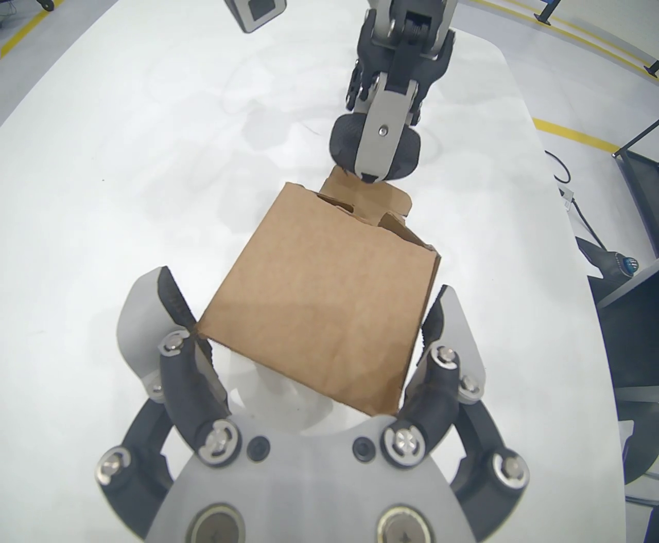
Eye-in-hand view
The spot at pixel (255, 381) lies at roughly 155 mm from the camera.
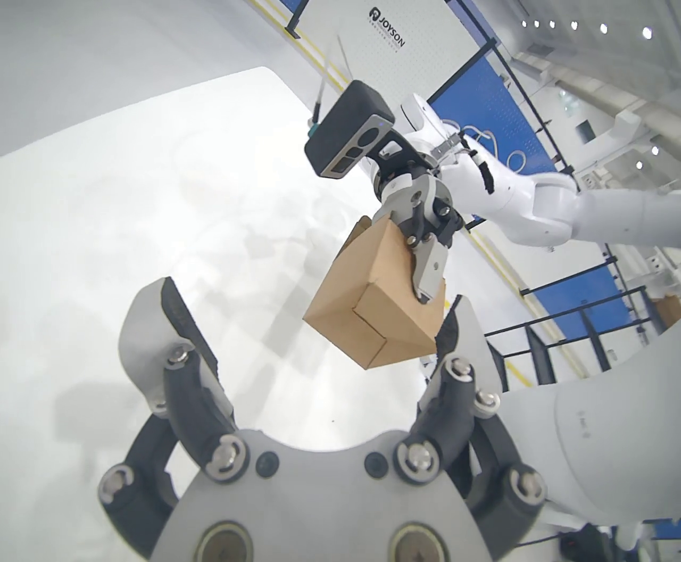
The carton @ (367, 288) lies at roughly 162 mm from the camera.
